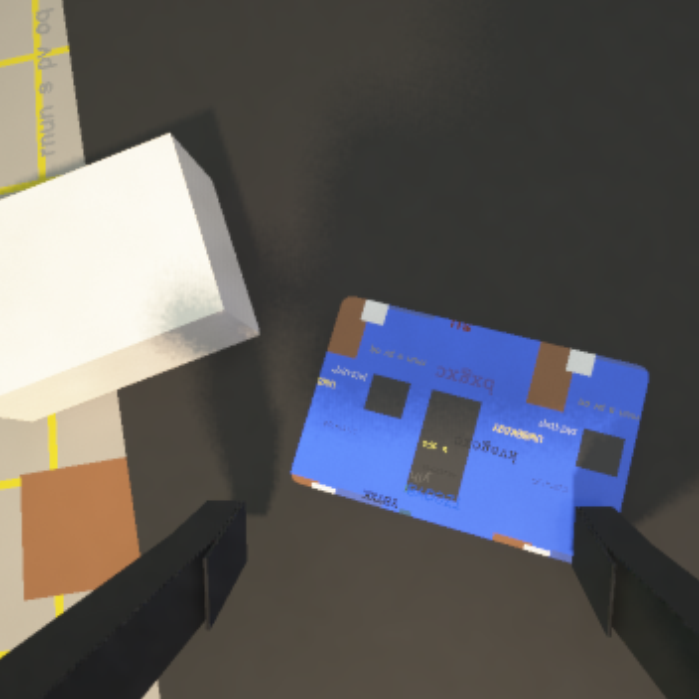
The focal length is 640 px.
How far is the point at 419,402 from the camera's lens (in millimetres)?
173

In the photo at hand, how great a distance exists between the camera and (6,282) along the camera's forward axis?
17.5 centimetres

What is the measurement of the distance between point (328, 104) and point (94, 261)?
83 mm

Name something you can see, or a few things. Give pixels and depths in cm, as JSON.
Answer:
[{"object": "block", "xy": [86, 284], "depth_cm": 17.0}, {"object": "card", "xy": [469, 425], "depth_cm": 16.9}]

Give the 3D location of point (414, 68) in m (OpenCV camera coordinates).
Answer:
(0.020, -0.085, 0.195)

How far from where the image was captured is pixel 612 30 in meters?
0.18

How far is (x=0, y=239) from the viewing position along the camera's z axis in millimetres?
178

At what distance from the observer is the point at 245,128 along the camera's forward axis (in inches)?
7.95

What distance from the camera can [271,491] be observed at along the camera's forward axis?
0.18m

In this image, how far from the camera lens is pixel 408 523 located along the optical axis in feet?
0.55

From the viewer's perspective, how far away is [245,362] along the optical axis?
0.611 ft

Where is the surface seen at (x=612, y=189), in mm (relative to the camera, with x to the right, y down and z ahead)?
(74, -45, 175)
